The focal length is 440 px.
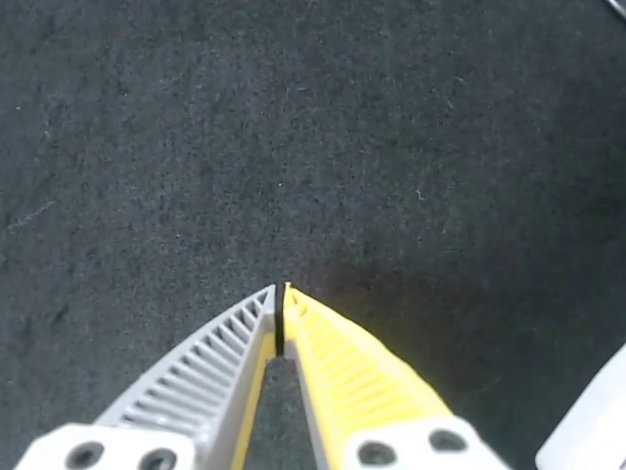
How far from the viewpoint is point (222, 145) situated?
0.510ft

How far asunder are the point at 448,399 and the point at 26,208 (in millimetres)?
160

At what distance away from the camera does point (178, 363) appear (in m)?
0.094

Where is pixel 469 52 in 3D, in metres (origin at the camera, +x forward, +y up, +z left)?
(0.144, 0.057, -0.054)

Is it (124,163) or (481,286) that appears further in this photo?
(124,163)

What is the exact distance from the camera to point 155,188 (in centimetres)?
15.8

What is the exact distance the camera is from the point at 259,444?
0.452ft

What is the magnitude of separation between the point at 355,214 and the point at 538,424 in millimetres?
79

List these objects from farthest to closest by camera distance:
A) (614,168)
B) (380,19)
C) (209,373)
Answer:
(380,19) → (614,168) → (209,373)

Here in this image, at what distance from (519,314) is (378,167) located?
0.061 m

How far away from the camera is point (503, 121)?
0.457 feet

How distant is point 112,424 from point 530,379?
0.361 ft

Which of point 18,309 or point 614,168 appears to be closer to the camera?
point 614,168

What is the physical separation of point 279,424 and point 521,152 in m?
0.112

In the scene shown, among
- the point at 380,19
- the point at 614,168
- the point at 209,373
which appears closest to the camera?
the point at 209,373

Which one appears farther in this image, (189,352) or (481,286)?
(481,286)

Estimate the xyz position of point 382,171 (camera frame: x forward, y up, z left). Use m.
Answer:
(0.144, 0.018, -0.026)

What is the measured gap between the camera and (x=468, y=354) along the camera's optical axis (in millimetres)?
131

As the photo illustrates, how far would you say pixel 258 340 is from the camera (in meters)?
0.108

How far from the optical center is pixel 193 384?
0.089 meters

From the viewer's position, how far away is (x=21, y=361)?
0.158 metres

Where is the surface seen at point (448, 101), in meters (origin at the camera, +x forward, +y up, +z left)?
(0.143, 0.041, -0.047)

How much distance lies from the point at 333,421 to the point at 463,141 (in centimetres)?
9.7
